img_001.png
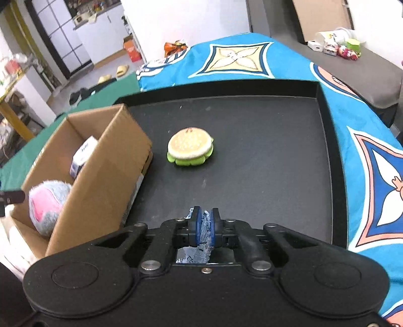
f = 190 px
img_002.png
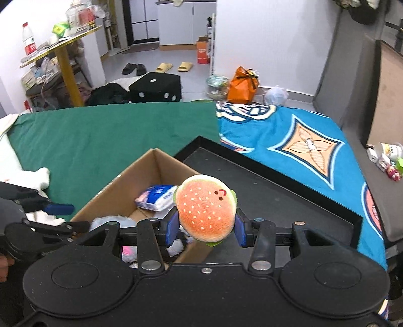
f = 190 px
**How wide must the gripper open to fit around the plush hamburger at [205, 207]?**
4.2 centimeters

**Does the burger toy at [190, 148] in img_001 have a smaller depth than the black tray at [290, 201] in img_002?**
yes

